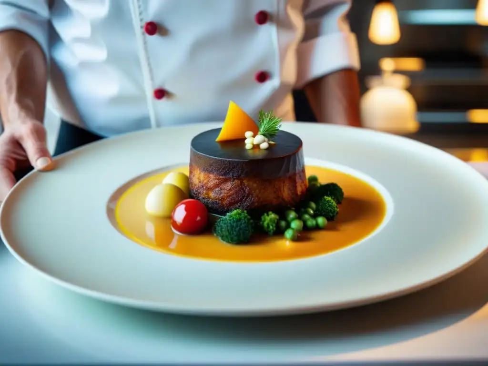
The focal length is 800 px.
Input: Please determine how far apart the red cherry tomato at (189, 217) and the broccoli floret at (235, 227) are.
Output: 0.037 metres.
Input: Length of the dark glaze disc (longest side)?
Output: 0.081 metres.
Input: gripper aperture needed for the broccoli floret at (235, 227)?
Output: 0.026 metres.
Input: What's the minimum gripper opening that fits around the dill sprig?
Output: 0.017 metres.
